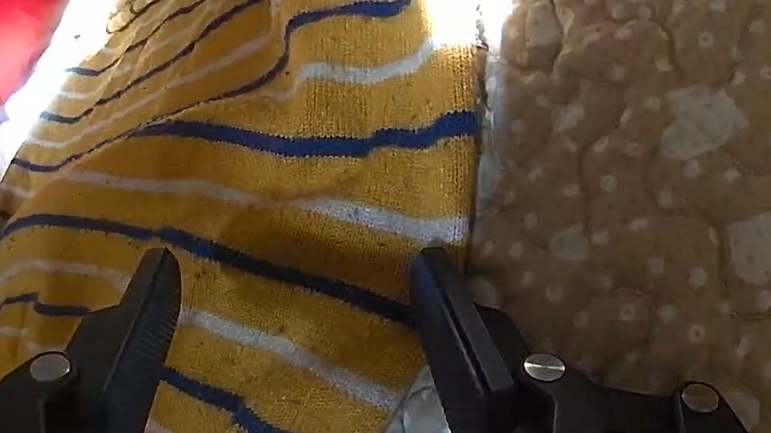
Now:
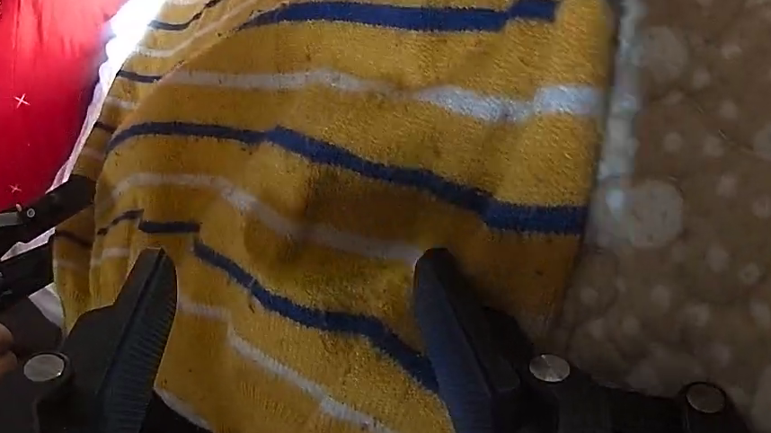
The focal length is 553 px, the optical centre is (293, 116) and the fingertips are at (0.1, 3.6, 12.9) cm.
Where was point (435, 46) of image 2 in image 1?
[306, 168]
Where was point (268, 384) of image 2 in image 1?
out of view
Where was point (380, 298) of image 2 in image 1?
[252, 375]
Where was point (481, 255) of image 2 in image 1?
[347, 338]
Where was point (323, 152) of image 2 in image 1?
[205, 249]
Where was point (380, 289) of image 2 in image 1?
[252, 367]
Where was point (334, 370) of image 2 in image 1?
out of view
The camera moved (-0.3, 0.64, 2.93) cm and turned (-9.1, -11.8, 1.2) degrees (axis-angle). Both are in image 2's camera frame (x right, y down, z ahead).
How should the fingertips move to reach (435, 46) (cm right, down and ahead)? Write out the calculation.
In image 1: (306, 168)
Lens distortion: too large to triangulate
Depth by eye: about 14.0 cm
Right of the camera = (x - centre x) * depth / focal length = (435 - 293) * 14.0 / 553 = 3.6 cm
Down from the camera = (y - centre y) * depth / focal length = (46 - 116) * 14.0 / 553 = -1.8 cm
From the fingertips = (right, down, depth) - fingertips = (3.6, -1.8, 14.0) - (0.1, 3.6, 12.9) = (3.5, -5.4, 1.1) cm
Between the fingers? no
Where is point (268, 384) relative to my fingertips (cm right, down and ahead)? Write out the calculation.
In image 1: out of view, so can't triangulate
Depth by eye: about 14.5 cm
Right of the camera: about -0.7 cm
Down from the camera: about 7.7 cm
From the fingertips = (right, down, depth) - fingertips = (-0.7, 7.7, 14.5) - (0.1, 3.6, 12.9) = (-0.8, 4.1, 1.6) cm
Between the fingers? no
